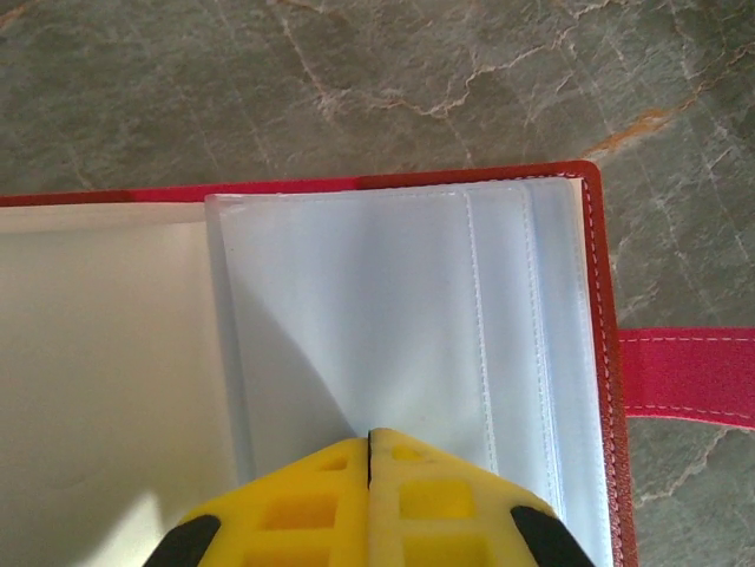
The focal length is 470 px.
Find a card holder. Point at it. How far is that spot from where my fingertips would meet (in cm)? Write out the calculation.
Where the fingertips would meet: pixel (377, 456), depth ~ 9.4 cm
Card holder: pixel (422, 312), depth ~ 9.8 cm
Ahead = object depth - fingertip depth = 9.8 - 9.4 = 0.4 cm
Right of the fingertips ~ 1.0 cm
Down from the fingertips ~ -2.9 cm
Straight-line distance = sqrt(ahead**2 + right**2 + down**2) = sqrt(0.4**2 + 1.0**2 + (-2.9)**2) = 3.1 cm
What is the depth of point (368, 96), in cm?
10.2
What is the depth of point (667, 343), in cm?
11.9
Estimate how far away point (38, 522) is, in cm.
8.4
